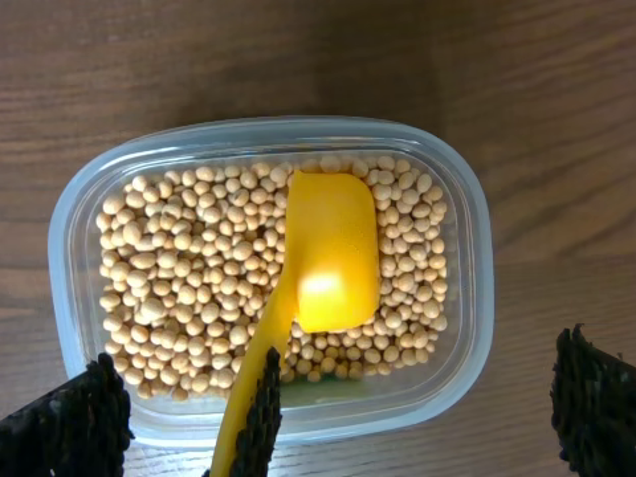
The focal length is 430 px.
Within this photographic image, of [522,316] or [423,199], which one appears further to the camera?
[522,316]

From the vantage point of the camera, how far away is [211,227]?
6.63 inches

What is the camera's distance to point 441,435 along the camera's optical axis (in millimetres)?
242

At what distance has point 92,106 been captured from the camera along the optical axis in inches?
8.48

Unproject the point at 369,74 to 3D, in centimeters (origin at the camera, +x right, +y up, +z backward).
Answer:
(2.6, 8.4, -21.9)

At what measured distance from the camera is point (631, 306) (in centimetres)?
23.7

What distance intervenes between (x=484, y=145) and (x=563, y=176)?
0.157 feet

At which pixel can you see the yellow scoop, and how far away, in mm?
(331, 252), 153 mm

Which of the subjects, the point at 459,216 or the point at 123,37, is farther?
the point at 123,37

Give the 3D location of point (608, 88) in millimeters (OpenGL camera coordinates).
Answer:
(156, 81, -224)

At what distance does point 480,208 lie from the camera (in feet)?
0.51

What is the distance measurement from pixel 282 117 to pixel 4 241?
155 mm

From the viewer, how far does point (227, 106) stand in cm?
21.8

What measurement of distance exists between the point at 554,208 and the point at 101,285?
0.731 ft

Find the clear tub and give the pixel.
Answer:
(472, 265)

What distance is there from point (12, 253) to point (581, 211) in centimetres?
30.1

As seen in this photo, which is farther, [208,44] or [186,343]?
[208,44]

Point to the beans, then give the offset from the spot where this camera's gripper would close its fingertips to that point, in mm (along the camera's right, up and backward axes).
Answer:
(174, 265), offset (-56, 24, -69)

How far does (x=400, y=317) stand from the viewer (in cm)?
17.4

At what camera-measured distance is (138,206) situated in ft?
0.53
